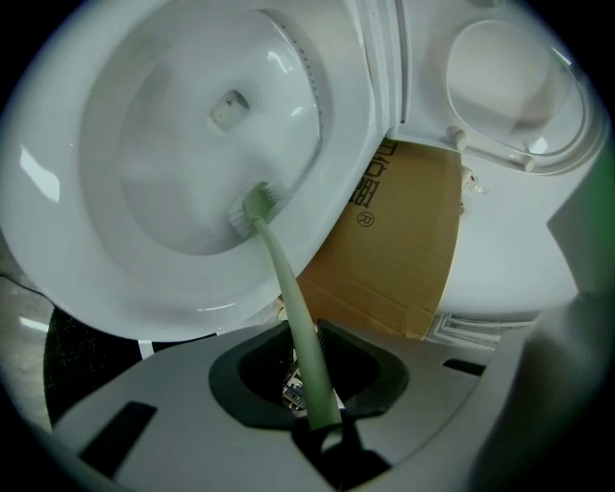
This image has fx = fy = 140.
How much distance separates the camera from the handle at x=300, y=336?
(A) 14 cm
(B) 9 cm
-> B
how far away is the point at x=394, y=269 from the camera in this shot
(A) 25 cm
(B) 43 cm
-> A
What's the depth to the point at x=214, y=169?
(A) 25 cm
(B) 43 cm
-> A
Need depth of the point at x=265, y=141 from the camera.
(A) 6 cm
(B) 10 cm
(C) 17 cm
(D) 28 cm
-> D
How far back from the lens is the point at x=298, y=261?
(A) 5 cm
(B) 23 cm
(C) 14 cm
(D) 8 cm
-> B
